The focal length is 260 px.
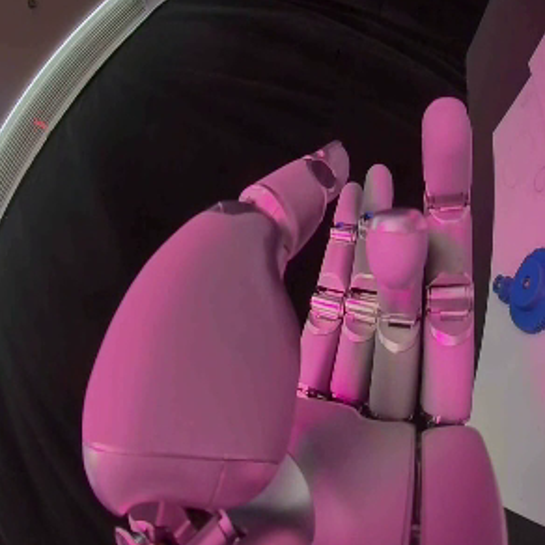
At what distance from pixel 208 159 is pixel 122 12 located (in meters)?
1.167

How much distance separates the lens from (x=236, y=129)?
2.187 feet

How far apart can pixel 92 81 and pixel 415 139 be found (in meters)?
1.406

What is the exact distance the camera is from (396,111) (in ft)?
2.014

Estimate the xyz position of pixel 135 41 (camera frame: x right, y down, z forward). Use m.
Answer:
(-0.702, -0.912, 0.960)

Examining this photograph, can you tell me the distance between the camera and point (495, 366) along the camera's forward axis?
193 millimetres

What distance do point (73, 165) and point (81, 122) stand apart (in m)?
0.212

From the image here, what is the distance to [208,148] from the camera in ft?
2.182

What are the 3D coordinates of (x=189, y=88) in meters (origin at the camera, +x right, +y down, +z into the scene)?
(-0.288, -0.498, 0.753)

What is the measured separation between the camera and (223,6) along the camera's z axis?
0.894 meters

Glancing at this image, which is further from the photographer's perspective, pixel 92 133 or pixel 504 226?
pixel 92 133

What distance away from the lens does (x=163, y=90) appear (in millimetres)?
778

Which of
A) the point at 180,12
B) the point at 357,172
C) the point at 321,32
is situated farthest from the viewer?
the point at 180,12

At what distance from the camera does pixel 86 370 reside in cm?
55.3

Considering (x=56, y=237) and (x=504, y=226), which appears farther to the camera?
(x=56, y=237)

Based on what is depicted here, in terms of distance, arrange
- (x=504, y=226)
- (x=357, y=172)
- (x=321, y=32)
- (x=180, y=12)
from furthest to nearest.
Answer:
(x=180, y=12), (x=321, y=32), (x=357, y=172), (x=504, y=226)

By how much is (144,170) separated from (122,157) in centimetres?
12.8

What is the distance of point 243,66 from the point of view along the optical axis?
73.9cm

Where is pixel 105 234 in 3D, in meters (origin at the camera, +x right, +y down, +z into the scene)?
(-0.486, -0.082, 0.647)

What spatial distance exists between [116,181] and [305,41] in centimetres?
73.4

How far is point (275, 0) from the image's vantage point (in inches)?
33.15

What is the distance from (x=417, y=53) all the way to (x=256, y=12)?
2.147 feet

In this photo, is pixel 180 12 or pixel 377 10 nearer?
pixel 377 10
